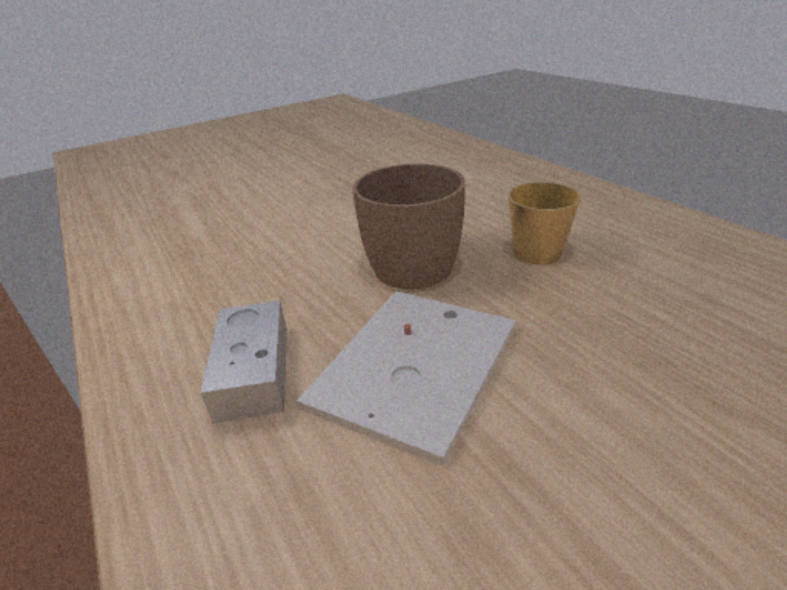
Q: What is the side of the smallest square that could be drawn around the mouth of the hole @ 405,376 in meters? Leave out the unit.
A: 0.027
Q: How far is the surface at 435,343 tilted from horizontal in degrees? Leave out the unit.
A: 0
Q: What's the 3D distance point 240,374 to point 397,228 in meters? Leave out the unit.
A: 0.215
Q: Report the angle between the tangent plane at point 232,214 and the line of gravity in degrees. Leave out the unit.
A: 90
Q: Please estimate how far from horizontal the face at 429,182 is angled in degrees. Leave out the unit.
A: 89
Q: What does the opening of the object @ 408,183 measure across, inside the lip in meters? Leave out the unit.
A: 0.116
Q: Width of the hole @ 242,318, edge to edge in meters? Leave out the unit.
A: 0.031
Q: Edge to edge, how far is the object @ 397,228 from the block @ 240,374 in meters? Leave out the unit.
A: 0.118
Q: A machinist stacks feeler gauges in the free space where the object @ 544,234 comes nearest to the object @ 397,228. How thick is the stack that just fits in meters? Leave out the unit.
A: 0.056
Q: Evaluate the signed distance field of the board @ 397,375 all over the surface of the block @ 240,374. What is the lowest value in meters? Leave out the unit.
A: 0.012
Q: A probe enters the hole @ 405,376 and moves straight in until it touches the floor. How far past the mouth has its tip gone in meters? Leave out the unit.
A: 0.004
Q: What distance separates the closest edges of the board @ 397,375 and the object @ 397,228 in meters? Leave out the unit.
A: 0.016
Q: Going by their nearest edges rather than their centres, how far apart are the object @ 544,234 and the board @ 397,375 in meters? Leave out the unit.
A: 0.127
